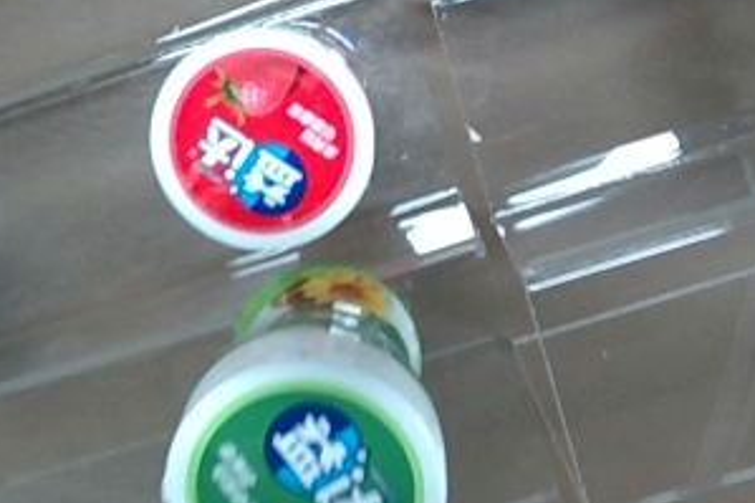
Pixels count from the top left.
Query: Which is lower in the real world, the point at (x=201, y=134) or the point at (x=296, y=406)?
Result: The point at (x=201, y=134) is lower.
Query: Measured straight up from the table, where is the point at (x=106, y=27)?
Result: It's 0mm up.
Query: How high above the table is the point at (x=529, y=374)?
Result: It's 0mm up.
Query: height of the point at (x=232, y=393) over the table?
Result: It's 231mm up.
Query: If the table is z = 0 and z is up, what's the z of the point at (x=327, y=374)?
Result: Its height is 229mm.
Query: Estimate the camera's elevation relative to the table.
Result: It's 406mm up.
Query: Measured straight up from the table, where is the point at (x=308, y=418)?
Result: It's 231mm up.
